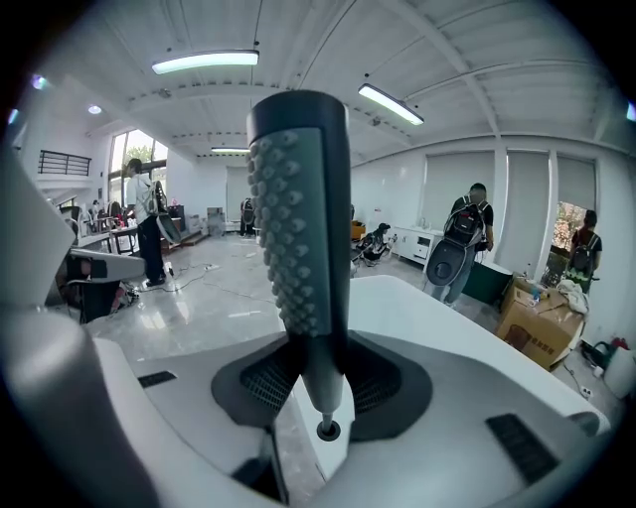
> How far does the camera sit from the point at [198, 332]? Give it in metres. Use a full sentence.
The camera sees the point at [198, 332] at a depth of 1.056 metres.
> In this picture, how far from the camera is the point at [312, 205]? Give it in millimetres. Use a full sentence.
Relative to the camera, the point at [312, 205] sits at a depth of 63 millimetres.
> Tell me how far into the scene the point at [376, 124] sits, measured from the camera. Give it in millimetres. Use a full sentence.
The point at [376, 124] has a depth from the camera of 2340 millimetres.
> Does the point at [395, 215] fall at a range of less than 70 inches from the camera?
no
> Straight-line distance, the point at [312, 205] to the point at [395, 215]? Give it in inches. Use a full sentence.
In the real scene, the point at [312, 205] and the point at [395, 215] are separated by 195.9 inches, point to point.
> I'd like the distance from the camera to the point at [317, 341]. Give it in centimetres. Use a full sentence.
Looking through the camera, the point at [317, 341] is about 8.1 centimetres away.
